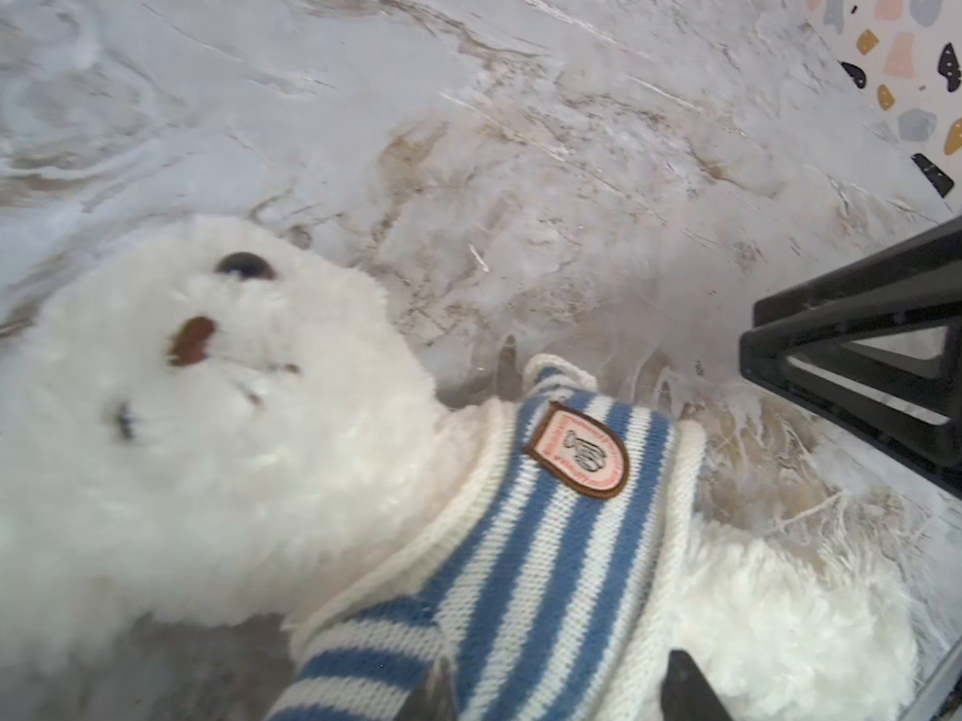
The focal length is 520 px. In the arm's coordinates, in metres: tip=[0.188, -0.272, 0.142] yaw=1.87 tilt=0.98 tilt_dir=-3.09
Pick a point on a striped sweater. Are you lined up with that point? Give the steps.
Striped sweater: pixel (524, 586)
Spot straight below the gripper: (485, 689)
Error right in the picture ≈ 0.010 m
Error up in the picture ≈ 0.024 m
Picture right, in the arm's axes = (cos(yaw), sin(yaw)) = (cos(1.87), sin(1.87)) = (-0.295, 0.956)
Picture up, in the arm's axes = (-sin(yaw), cos(yaw)) = (-0.956, -0.295)
Move = error right × picture right + error up × picture up = 0.010 × (-0.295, 0.956) + 0.024 × (-0.956, -0.295) = (-0.026, 0.002) m
Goal = tip + move = (0.188, -0.272) + (-0.026, 0.002) = (0.162, -0.270) m
Length of the move = √((-0.026)² + 0.002²) = 0.026 m
Lined up (within 0.02 m)? 0.026 ≥ 0.02, so no
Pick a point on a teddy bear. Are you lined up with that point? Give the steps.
Teddy bear: pixel (232, 464)
Spot straight below the gripper: (485, 689)
Error right in the picture ≈ -0.069 m
Error up in the picture ≈ 0.047 m
Picture right, in the arm's axes = (cos(yaw), sin(yaw)) = (cos(1.87), sin(1.87)) = (-0.295, 0.956)
Picture up, in the arm's axes = (-sin(yaw), cos(yaw)) = (-0.956, -0.295)
Move = error right × picture right + error up × picture up = -0.069 × (-0.295, 0.956) + 0.047 × (-0.956, -0.295) = (-0.025, -0.080) m
Goal = tip + move = (0.188, -0.272) + (-0.025, -0.080) = (0.163, -0.352) m
Length of the move = √((-0.025)² + (-0.080)²) = 0.084 m
Lined up (within 0.02 m)? 0.084 ≥ 0.02, so no
